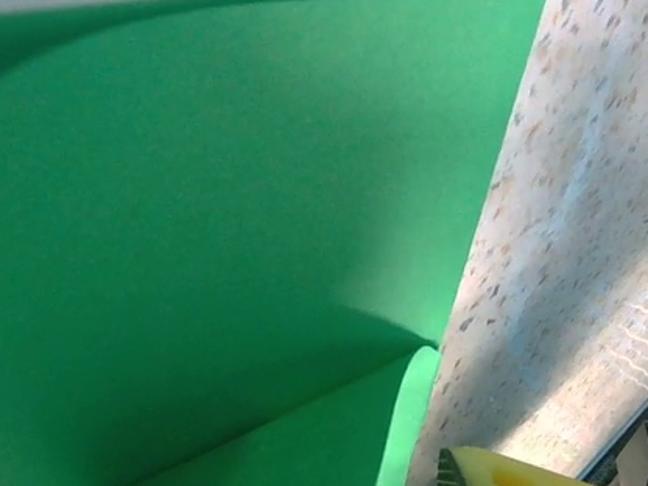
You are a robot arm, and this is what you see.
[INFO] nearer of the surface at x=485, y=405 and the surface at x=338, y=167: The surface at x=338, y=167.
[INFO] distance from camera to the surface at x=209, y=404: 3.0 inches.
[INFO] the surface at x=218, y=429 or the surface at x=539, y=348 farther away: The surface at x=539, y=348.
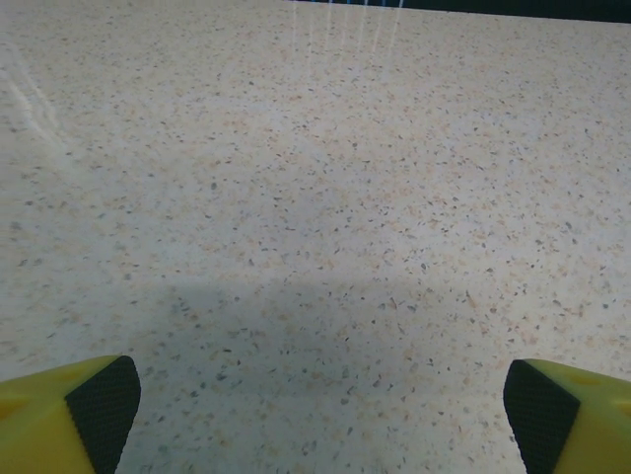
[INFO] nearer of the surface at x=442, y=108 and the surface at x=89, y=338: The surface at x=89, y=338.
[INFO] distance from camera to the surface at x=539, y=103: 11.8 inches.
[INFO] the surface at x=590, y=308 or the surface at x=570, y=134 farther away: The surface at x=570, y=134.
